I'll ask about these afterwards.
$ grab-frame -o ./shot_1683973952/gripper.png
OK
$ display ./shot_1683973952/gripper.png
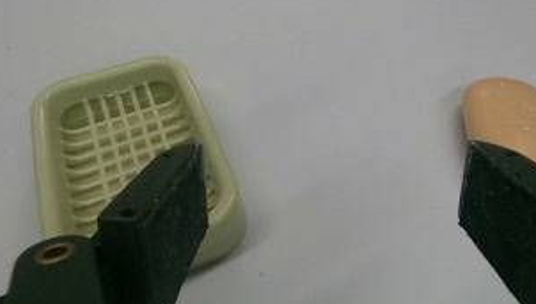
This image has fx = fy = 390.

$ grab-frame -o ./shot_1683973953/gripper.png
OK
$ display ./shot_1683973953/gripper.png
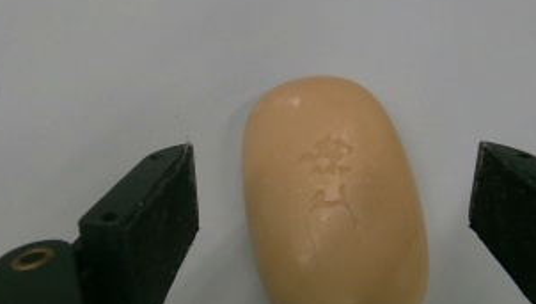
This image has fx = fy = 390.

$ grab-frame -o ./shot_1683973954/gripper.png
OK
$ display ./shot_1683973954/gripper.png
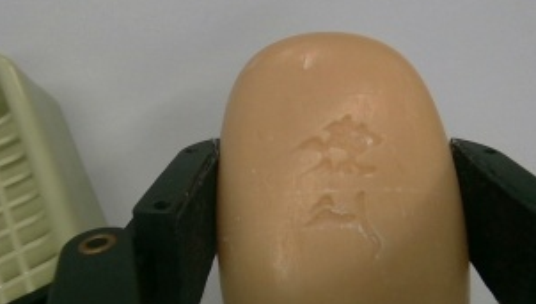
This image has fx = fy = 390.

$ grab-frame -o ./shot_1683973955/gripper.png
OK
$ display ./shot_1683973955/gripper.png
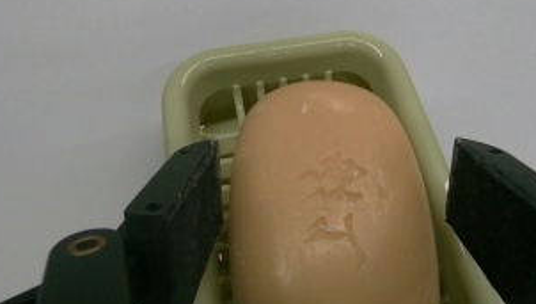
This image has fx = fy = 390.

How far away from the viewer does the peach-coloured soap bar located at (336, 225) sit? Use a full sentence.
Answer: In this image, the depth of the peach-coloured soap bar located at (336, 225) is roughly 73 mm.
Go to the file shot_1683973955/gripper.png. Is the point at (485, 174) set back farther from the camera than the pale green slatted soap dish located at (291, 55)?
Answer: No
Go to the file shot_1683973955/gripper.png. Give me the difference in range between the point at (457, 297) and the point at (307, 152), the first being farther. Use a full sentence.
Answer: The point at (457, 297) is farther from the camera than the point at (307, 152) by 25 mm.
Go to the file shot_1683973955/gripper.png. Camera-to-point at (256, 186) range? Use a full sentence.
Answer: The estimated depth of the point at (256, 186) from the camera is 80 mm.
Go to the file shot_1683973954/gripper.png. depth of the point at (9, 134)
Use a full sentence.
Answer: Along the camera's viewing axis, the point at (9, 134) is 166 mm out.
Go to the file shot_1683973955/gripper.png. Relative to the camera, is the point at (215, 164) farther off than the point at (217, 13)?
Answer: No
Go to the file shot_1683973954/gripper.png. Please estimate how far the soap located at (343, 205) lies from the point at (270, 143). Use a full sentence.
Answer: The point at (270, 143) lies at a distance from the soap located at (343, 205) of about 20 mm.
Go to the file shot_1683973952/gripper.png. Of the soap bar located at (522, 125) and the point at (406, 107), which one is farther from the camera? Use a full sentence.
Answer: Measured from the camera, the farther of the point at (406, 107) and the soap bar located at (522, 125) is the point at (406, 107).
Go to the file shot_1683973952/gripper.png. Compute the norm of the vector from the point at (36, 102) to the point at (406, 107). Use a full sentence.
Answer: As the crow flies, the point at (36, 102) to the point at (406, 107) is 219 mm.
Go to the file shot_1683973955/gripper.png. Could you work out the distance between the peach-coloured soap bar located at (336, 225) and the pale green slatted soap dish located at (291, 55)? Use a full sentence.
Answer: The peach-coloured soap bar located at (336, 225) and the pale green slatted soap dish located at (291, 55) are 79 mm apart.
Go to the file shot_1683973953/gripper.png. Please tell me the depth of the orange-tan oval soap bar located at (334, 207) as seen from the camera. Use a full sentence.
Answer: In camera coordinates, the orange-tan oval soap bar located at (334, 207) has a depth of 120 mm.
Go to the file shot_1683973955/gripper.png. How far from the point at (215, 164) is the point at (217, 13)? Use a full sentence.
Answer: Going straight from the point at (217, 13) to the point at (215, 164) covers 112 mm.
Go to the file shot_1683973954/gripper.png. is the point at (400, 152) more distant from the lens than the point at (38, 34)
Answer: No
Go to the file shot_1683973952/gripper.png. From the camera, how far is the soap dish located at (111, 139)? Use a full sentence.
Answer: The photo places the soap dish located at (111, 139) at a depth of 217 mm.
